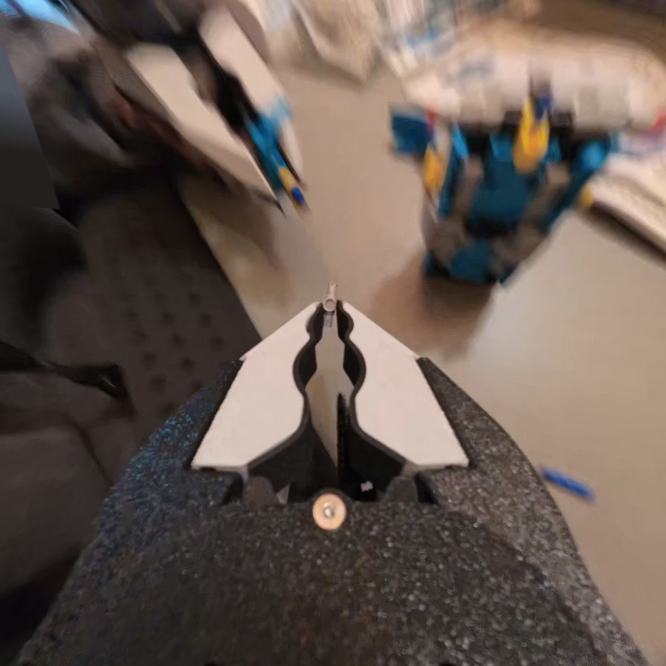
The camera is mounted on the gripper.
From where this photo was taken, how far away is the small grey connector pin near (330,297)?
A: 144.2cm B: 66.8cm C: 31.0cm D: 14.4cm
D
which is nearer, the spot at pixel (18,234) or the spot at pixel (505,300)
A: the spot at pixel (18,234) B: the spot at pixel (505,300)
B
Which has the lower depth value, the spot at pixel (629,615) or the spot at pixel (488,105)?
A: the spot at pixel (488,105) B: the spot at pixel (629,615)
A
